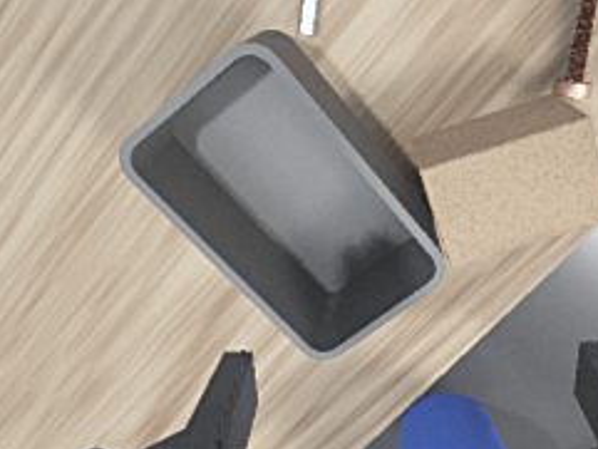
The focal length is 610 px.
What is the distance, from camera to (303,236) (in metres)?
0.28

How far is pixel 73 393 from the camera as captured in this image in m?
0.32

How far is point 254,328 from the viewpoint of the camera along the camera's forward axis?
0.30m

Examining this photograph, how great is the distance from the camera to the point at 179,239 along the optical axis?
0.28m

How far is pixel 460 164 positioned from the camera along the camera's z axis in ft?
0.69

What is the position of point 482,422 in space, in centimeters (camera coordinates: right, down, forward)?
(8.7, 9.4, 28.3)

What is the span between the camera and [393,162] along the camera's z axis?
0.26 m

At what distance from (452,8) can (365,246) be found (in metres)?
0.11

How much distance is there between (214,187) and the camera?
0.862ft

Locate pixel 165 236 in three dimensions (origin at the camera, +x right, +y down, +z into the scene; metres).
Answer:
(-0.058, 0.005, 0.284)

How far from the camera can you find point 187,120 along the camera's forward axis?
0.26m

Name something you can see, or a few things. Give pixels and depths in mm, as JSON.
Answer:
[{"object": "bin", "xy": [289, 197], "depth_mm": 268}, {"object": "box", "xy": [512, 177], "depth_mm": 210}, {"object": "bolt", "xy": [581, 48], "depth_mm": 224}]
